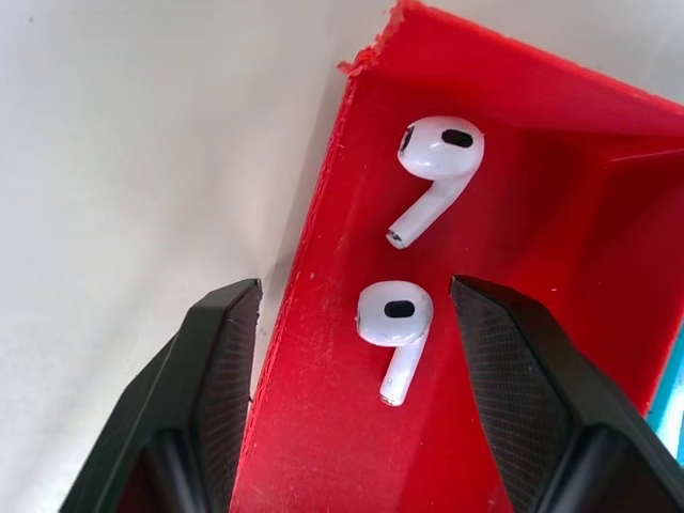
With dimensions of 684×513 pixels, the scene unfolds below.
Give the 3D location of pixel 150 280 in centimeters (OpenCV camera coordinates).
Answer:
(-4.8, 0.7, 10.8)

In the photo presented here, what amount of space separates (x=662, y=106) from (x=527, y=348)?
50 millimetres

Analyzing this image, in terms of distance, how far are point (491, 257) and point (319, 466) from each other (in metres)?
0.074

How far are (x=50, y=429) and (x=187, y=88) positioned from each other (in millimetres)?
97

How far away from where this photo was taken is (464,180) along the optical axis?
0.327ft

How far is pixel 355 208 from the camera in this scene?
4.21 inches

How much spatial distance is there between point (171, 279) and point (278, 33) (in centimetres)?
6.6

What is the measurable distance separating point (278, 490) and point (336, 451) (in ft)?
0.064

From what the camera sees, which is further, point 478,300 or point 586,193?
point 586,193

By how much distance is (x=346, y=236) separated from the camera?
0.355 feet

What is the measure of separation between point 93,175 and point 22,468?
0.082 m

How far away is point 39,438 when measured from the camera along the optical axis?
112mm

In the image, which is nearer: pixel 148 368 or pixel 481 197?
pixel 148 368

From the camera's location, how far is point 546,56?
2.69 inches

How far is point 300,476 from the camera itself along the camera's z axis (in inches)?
4.60

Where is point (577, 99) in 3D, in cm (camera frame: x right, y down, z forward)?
(4.6, -2.9, 8.0)

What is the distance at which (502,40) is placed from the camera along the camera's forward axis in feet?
0.218

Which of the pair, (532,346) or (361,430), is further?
(361,430)

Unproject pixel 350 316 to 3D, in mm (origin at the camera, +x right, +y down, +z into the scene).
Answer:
(4, 16, 111)

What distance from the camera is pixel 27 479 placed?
0.113 m

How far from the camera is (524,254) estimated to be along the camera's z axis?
0.110 metres
